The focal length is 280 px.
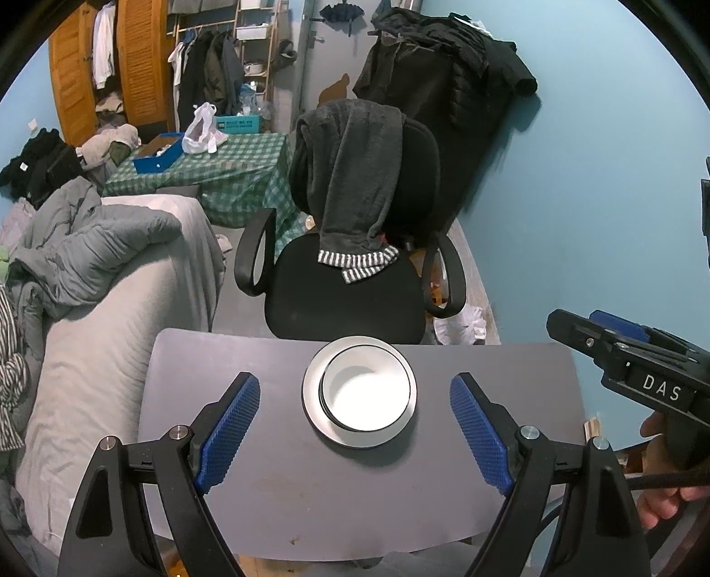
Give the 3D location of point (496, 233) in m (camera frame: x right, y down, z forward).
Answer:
(0.509, -0.205, 0.912)

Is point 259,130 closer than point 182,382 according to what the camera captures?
No

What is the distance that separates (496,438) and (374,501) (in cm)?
38.8

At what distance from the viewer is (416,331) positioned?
76.9 cm

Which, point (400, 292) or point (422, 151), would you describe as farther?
point (400, 292)

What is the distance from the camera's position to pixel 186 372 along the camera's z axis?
0.407 meters

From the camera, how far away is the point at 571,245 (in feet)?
1.872

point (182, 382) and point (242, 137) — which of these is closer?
point (182, 382)

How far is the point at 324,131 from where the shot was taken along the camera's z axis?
659 mm

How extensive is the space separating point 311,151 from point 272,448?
2.275 feet

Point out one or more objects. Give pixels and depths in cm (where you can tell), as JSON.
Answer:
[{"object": "bench", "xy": [247, 506], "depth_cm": 30.9}, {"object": "white bowl", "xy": [364, 393]}, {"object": "plate", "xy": [310, 402], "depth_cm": 39.3}]

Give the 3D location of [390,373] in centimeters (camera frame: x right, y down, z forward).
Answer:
(5.5, 13.1, 41.7)

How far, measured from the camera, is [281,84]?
1.690 meters

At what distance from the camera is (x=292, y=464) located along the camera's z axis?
36.2 cm

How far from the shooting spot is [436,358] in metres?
0.493

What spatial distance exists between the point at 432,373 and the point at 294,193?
0.618 metres

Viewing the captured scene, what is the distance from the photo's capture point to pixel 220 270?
125.1cm

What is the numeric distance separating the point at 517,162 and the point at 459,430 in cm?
84.2
